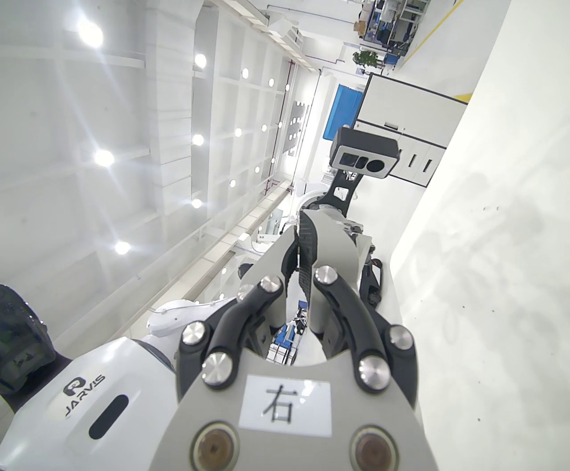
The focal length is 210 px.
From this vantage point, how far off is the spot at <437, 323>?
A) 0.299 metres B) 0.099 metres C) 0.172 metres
A
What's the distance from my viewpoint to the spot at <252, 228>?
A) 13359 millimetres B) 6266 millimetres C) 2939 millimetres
B
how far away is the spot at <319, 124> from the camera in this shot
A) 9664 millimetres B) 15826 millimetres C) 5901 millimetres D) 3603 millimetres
C
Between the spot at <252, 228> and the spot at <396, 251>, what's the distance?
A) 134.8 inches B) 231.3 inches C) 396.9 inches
B
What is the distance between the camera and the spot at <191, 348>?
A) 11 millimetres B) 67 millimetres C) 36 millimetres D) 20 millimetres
B
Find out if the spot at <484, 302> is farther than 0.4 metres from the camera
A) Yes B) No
B
